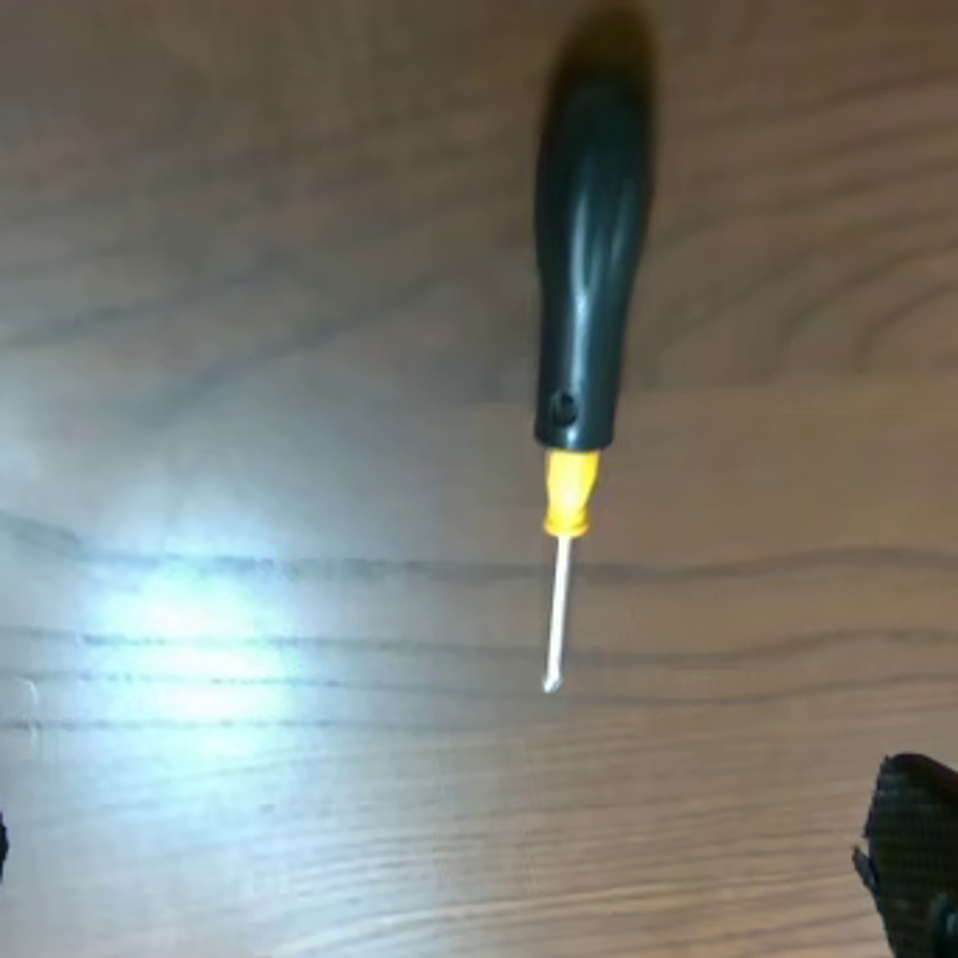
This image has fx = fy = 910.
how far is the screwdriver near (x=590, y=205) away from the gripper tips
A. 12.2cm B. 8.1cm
A
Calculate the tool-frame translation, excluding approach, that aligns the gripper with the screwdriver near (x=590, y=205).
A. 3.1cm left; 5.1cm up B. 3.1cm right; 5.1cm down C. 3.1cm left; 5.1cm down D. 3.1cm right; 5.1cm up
D
